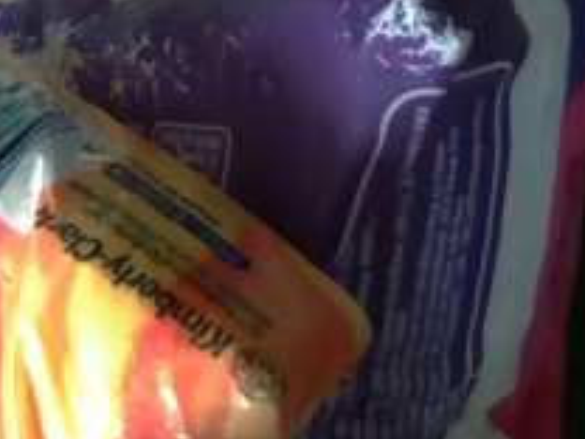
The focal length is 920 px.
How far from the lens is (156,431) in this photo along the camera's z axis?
0.220 ft

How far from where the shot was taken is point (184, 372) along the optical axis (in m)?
0.066

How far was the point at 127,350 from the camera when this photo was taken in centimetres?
6.7

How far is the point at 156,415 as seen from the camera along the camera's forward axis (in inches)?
2.64
